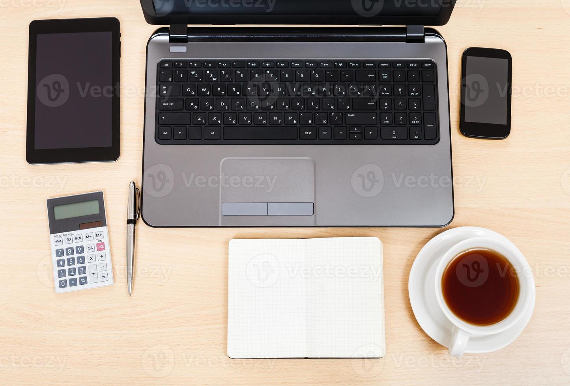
The camera depth at the white saucer at (429,299) is 558 mm.
The vector from the white cup at (521,302) to the white saucer at (429,299) has a length of 96 mm.
The camera sees the open notebook at (306,299) at a depth of 571 mm.
distance from the open notebook at (306,299) to pixel (108,320) is roughly 238 mm
